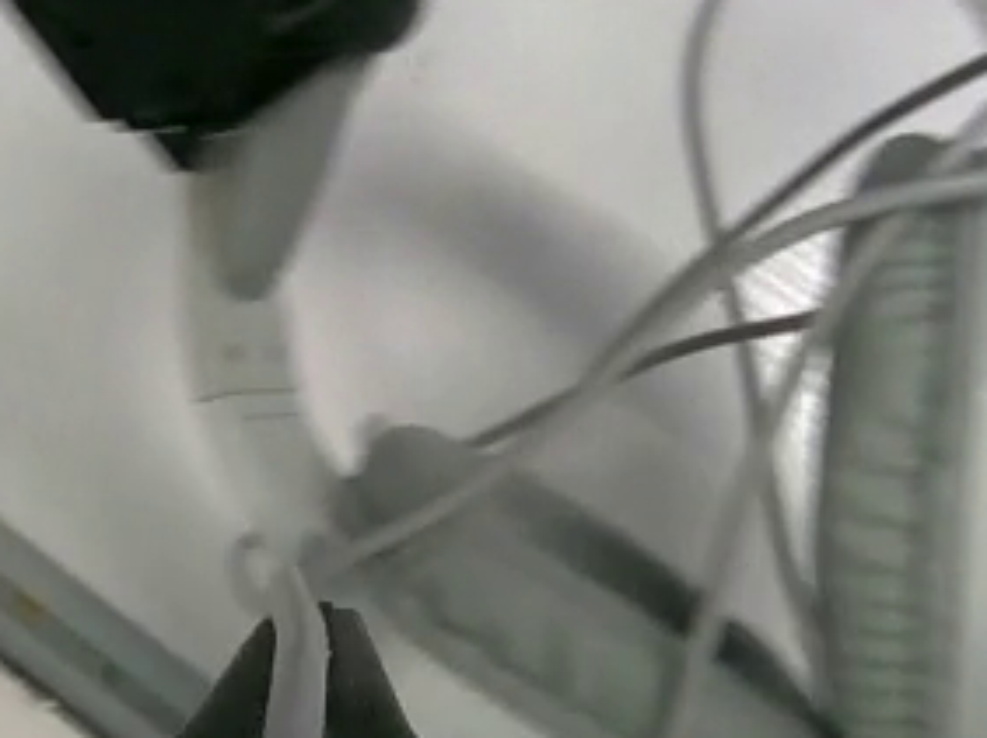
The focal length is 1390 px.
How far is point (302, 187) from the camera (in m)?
0.299
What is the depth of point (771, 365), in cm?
39.9
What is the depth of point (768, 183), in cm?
40.6
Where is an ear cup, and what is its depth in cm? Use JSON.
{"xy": [887, 526], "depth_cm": 22.1}
